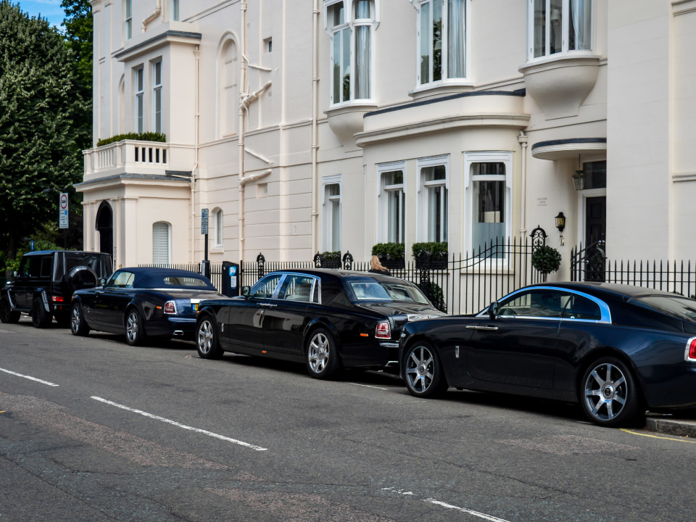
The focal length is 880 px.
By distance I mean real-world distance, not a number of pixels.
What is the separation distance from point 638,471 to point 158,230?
26.4m

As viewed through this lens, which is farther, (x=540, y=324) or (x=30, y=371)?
(x=30, y=371)

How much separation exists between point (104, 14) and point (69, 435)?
31.4 metres

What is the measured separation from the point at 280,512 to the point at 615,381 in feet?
14.8

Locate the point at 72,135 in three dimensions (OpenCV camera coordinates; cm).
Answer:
(-1283, -585, 4155)

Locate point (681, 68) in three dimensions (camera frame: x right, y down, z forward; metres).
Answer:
(5.82, -3.36, 15.22)

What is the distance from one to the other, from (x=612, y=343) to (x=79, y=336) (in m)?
13.7

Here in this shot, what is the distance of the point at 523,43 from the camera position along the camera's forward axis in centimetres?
1882

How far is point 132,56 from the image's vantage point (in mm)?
32629

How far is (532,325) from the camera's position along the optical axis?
9663 mm

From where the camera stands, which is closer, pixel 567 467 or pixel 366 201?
pixel 567 467

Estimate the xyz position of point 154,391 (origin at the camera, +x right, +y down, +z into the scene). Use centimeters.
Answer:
(-239, 160, 1096)

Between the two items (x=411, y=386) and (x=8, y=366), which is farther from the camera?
(x=8, y=366)

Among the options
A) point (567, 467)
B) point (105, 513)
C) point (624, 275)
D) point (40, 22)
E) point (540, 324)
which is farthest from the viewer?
point (40, 22)

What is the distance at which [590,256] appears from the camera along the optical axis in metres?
16.5

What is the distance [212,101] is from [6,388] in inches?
791

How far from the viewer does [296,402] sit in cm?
1023

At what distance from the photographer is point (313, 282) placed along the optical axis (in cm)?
1317

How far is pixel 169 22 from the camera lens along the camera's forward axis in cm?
3014

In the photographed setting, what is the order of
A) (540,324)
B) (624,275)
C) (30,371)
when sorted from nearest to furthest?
(540,324)
(30,371)
(624,275)

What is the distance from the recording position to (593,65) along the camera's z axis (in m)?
17.2

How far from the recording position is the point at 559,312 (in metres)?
9.60

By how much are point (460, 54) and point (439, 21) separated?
1.16 m
